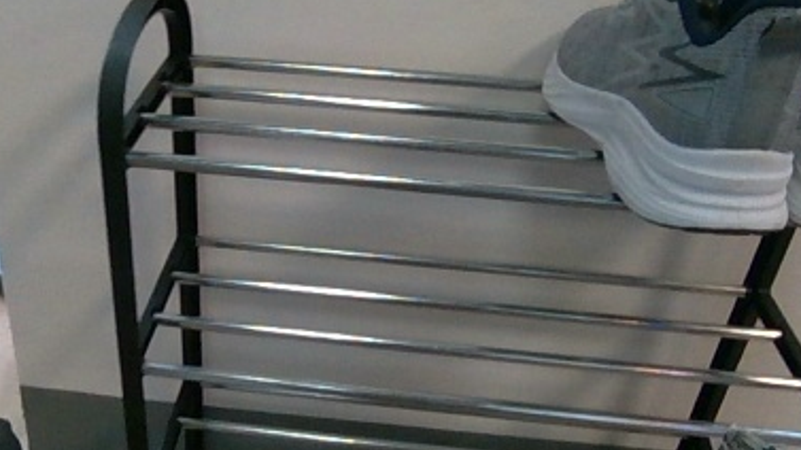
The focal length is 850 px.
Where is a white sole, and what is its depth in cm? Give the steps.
Location: (693, 187)
Edges: (574, 126), (786, 215)
Apparent size = sqrt((786 - 574)^2 + (215 - 126)^2) = 230 px
True size: about 12.1 cm
Distance from the camera = focal length * true size / apparent size = 850 * 12.1 / 230 = 44.7 cm
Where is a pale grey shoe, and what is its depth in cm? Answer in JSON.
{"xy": [683, 75], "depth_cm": 41.5}
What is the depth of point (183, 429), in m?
0.811
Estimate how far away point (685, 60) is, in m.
0.413
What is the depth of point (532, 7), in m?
0.591
